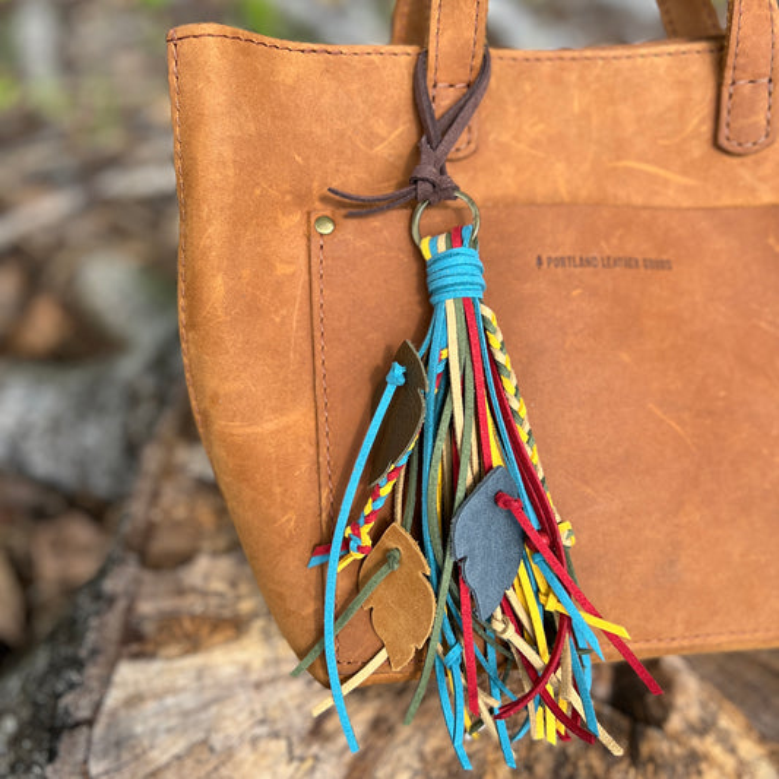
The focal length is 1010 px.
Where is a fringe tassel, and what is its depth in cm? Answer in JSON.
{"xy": [471, 541], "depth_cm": 34.4}
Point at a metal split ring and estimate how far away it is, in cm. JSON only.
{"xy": [427, 203], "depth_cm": 38.0}
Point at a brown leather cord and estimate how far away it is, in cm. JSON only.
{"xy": [428, 145], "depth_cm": 38.3}
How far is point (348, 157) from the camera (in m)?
0.388
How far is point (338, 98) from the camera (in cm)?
38.4
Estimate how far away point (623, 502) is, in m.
0.390
